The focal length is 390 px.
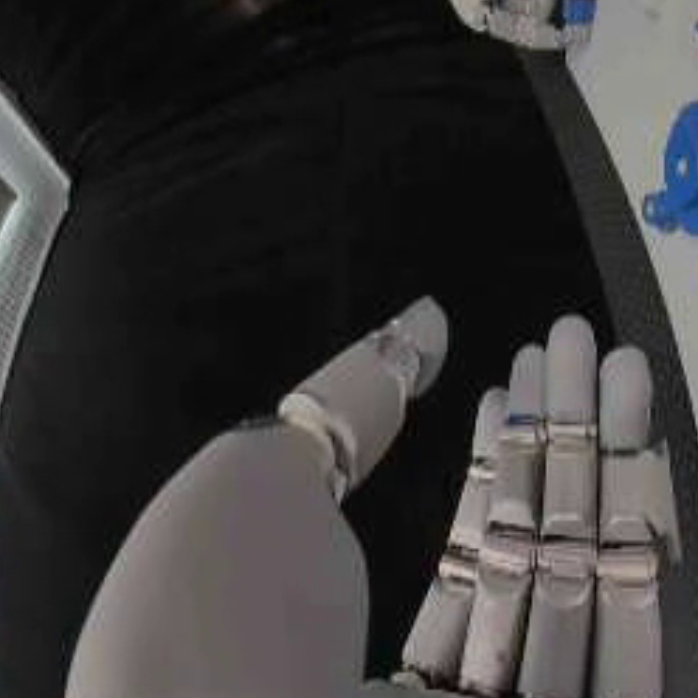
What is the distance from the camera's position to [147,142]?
4.857 feet

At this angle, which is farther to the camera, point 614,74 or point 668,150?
point 614,74

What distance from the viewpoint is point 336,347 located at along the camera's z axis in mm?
764

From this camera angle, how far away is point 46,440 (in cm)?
93.9

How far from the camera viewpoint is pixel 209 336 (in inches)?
34.68

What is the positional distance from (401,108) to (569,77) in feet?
2.53

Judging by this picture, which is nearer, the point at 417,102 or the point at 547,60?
the point at 547,60

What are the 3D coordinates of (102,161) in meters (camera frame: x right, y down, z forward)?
(-1.118, -0.737, 1.532)

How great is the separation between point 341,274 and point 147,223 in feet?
2.54

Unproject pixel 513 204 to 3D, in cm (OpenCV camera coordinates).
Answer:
(35.1, -26.9, 78.9)

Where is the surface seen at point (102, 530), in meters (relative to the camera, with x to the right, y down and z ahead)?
(-0.583, 0.303, 0.745)

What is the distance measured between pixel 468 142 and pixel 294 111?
0.59 metres

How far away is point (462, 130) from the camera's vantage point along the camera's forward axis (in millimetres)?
946

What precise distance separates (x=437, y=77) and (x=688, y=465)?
116.3 cm

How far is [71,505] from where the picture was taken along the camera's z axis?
0.81 meters

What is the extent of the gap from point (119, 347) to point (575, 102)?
3.585ft

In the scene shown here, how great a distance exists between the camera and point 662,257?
0.700ft

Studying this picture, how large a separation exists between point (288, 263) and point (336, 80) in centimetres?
66.6

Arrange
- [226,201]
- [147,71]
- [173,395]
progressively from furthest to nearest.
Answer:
[147,71]
[226,201]
[173,395]

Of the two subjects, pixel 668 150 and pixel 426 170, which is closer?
pixel 668 150

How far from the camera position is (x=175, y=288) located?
1.00 m

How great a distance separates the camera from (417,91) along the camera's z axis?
1079mm

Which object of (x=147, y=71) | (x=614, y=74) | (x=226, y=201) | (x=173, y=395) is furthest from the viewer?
(x=147, y=71)
